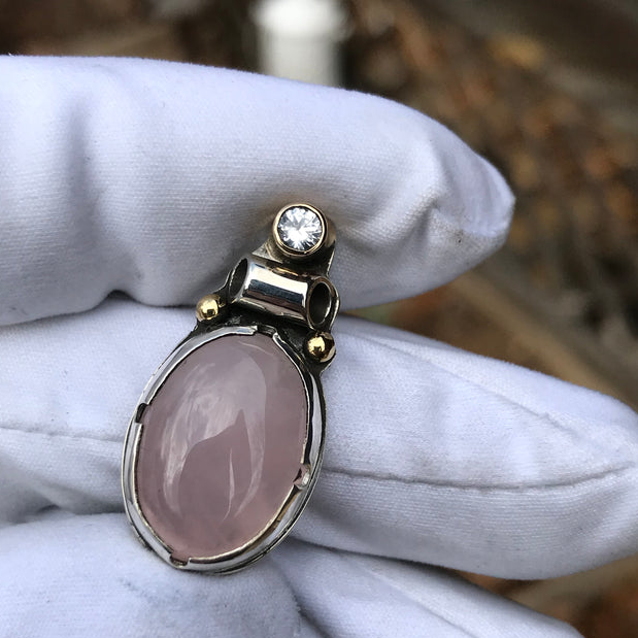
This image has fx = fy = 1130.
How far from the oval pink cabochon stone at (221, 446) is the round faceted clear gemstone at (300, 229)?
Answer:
0.8 in.
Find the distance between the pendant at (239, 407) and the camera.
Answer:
4.1 in.
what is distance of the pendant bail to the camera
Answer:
4.1 in.
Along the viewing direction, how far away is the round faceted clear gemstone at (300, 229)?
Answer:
4.1 in.
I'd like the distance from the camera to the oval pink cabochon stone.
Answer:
4.1 in.
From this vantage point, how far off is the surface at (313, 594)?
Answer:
4.4 in.
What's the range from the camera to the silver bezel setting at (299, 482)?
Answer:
4.1 in.
